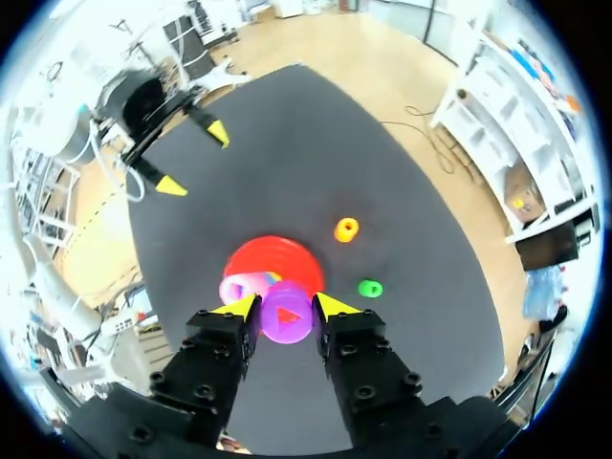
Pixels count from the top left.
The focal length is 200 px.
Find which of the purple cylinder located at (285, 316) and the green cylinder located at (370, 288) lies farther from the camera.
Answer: green cylinder
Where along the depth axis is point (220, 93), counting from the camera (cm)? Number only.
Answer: 152.5
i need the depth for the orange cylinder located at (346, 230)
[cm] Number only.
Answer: 30.0
